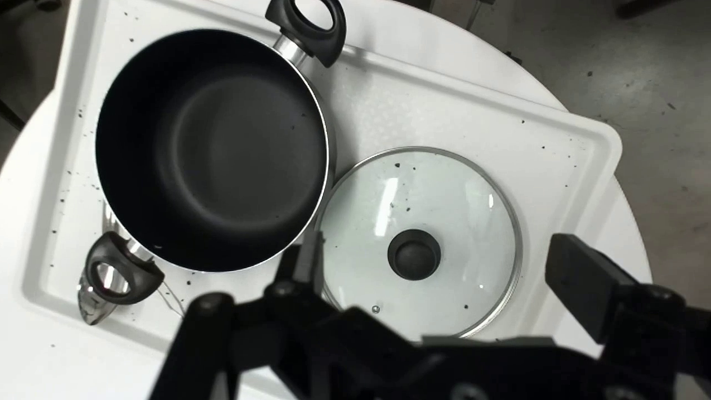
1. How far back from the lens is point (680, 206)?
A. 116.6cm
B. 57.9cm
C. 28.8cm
A
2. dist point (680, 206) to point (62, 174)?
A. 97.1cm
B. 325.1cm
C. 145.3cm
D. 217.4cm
C
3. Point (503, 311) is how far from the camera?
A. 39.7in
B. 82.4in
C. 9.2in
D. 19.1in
D
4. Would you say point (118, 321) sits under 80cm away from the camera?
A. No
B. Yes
B
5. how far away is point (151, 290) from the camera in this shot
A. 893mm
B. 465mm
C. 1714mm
B
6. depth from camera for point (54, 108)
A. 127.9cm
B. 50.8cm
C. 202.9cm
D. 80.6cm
B
